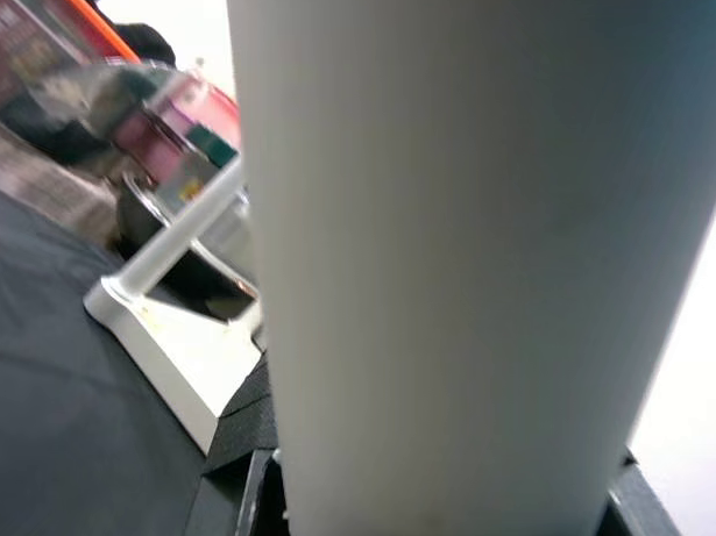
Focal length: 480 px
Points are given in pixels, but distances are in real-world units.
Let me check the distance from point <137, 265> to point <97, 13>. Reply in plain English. The vector from point <137, 265> to point <97, 13> has a length of 64.9 centimeters.
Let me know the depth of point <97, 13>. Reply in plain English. Looking through the camera, point <97, 13> is about 90.0 centimeters away.
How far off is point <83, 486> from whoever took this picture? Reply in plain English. As far as I can tell, point <83, 486> is 30.5 centimeters from the camera.
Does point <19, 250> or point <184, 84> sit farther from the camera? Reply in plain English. Looking at point <19, 250> and point <184, 84>, the one further back is point <184, 84>.
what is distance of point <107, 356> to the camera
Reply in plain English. In this image, the depth of point <107, 356> is roughly 47.2 centimeters.
